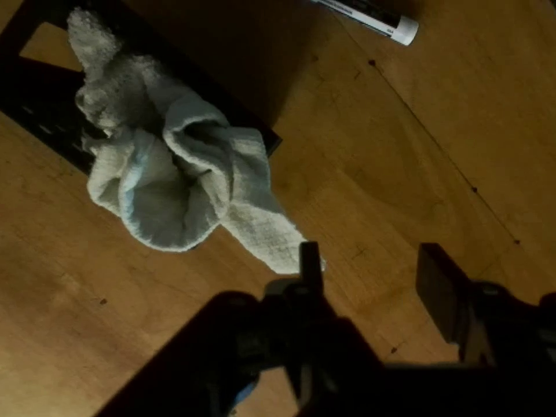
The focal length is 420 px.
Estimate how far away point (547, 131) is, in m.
0.374
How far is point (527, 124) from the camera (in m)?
0.371
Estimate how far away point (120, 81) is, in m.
0.248
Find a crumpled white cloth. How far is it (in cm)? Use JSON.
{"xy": [170, 191], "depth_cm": 23.0}
